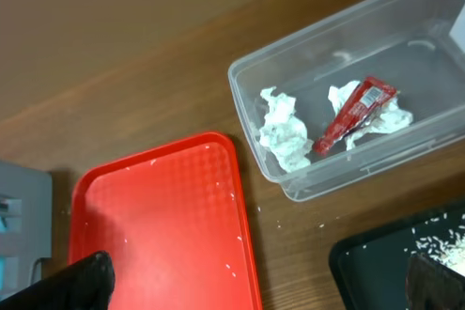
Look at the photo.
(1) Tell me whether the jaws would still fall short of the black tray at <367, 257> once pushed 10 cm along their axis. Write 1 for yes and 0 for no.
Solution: 1
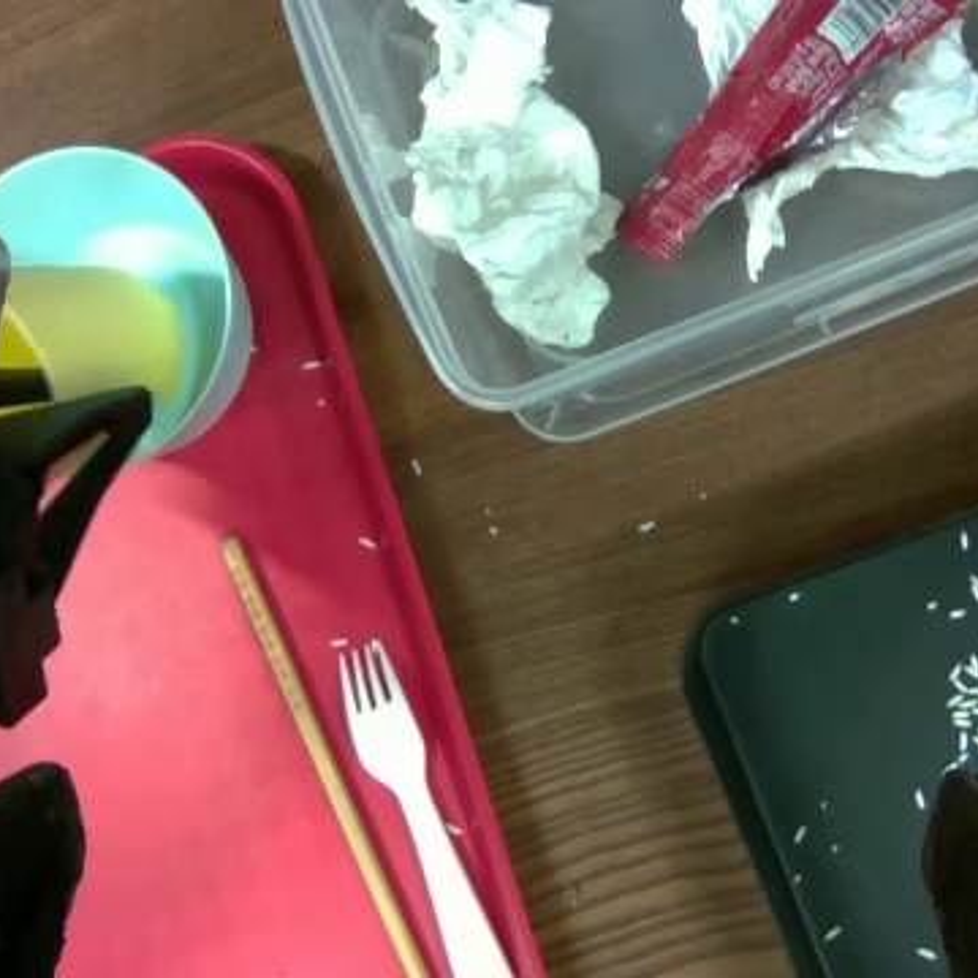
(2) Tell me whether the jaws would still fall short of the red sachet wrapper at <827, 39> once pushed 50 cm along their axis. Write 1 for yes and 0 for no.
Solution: 0
